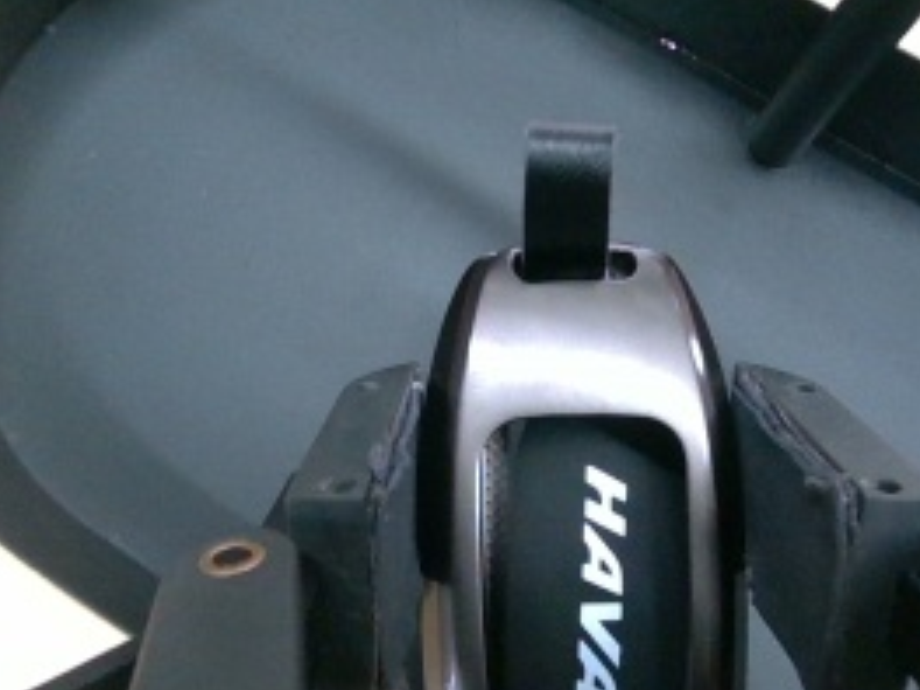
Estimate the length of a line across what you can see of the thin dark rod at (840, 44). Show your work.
Actual size ≈ 1.1 cm
Edge pixels: (822, 29), (873, 72)
Apparent size = √((873 - 822)² + (72 - 29)²) = 67 px
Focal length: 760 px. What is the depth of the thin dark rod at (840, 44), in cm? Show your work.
Distance from the camera = focal length × actual size / apparent size = 760 × 1.1 / 67 = 12.5 cm
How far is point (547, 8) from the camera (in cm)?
16.9
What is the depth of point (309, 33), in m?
0.167
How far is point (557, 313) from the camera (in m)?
0.096
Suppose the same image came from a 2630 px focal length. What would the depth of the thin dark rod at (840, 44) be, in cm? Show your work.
Distance from the camera = focal length × actual size / apparent size = 2630 × 1.1 / 67 = 43.2 cm
